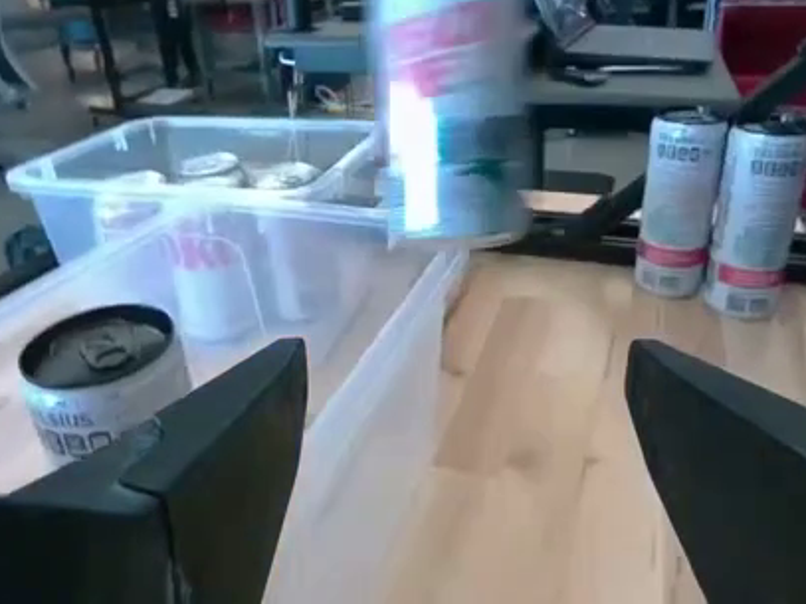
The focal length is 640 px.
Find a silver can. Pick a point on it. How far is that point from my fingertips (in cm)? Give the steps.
Where the fingertips would meet: pixel (471, 366), depth ≈ 11.0 cm
Silver can: pixel (773, 145), depth ≈ 45.6 cm
Forward = object depth - fingertip depth = 45.6 - 11.0 = 34.6 cm
Right of the fingertips ≈ 24.8 cm
Down from the fingertips ≈ -9.7 cm
Distance = sqrt(forward^2 + right^2 + down^2) = sqrt(34.6^2 + 24.8^2 + (-9.7)^2) = 43.7 cm
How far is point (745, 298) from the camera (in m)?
0.511
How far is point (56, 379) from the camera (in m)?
0.231
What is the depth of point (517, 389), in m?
0.455
